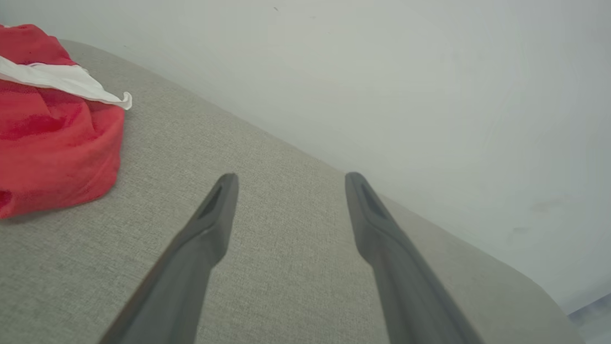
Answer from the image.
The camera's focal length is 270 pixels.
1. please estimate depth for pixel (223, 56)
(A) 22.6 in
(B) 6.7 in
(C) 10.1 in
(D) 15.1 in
A
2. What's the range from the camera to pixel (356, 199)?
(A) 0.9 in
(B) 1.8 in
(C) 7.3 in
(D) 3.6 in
D
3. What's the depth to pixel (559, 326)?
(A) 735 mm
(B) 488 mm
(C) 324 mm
B
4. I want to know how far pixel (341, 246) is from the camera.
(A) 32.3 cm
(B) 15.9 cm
A
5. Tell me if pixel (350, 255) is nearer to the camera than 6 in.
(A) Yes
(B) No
B
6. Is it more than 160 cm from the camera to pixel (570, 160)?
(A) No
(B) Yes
A
